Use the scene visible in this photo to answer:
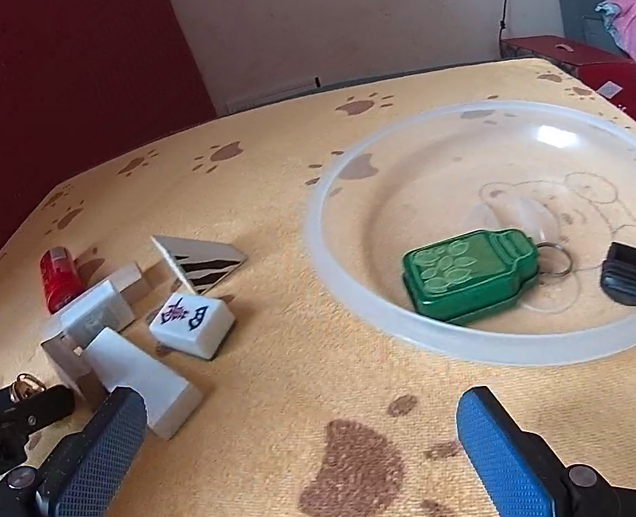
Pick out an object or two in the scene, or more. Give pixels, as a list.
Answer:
- clear bowl (435,332)

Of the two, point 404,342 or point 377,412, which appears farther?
point 404,342

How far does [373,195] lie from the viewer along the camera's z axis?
0.279m

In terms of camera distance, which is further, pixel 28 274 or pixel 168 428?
pixel 28 274

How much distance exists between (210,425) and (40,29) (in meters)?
0.868

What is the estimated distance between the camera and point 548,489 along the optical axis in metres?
0.064

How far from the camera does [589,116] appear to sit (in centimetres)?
22.4

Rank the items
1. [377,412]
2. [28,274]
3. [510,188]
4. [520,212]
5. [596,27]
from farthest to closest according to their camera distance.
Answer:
[596,27] → [28,274] → [510,188] → [520,212] → [377,412]

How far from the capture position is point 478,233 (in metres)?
0.192

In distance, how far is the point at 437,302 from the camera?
17.1 centimetres

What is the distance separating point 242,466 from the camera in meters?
0.153

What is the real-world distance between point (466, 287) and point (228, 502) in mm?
133

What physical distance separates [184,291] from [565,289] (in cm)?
22.2

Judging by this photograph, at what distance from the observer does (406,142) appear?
283 mm

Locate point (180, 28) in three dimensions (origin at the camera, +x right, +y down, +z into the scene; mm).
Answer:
(-542, -932, 1410)

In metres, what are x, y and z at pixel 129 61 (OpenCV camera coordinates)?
(-0.520, -0.556, 0.972)

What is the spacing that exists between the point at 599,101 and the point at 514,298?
0.291 metres

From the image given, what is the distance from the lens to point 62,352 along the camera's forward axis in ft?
0.676
